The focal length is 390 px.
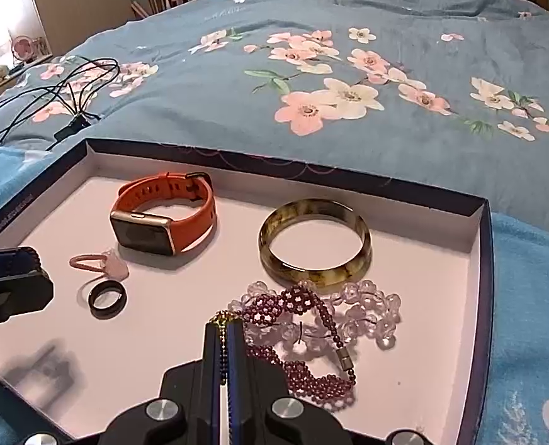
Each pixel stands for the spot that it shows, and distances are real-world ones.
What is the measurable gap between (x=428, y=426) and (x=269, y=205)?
0.525ft

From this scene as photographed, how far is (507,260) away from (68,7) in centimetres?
273.2

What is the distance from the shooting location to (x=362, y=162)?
40.1 cm

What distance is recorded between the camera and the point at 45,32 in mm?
1908

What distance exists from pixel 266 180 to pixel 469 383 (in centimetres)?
16.6

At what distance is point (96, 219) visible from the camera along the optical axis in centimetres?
25.4

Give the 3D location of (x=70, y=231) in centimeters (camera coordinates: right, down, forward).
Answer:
(-14.3, 0.6, 24.6)

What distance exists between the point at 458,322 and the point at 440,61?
70.0 cm

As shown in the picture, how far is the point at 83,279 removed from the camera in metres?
0.212

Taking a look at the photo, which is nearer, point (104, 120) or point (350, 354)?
point (350, 354)

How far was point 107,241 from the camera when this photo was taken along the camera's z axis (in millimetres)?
235

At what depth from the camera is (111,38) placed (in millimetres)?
1084

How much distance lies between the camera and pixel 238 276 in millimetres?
204

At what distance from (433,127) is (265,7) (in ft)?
2.262

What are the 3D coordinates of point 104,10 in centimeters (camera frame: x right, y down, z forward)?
(-115.1, -154.3, 227.3)

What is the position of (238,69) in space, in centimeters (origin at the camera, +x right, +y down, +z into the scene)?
(-4.9, -22.8, 54.3)

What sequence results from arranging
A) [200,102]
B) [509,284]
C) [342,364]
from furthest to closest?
[200,102] → [509,284] → [342,364]

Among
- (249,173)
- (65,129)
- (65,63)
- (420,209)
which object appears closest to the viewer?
(420,209)

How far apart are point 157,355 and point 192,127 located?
13.98 inches

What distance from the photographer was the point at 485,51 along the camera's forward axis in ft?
2.542

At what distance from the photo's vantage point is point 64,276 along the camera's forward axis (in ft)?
0.701

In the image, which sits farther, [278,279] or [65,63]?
[65,63]
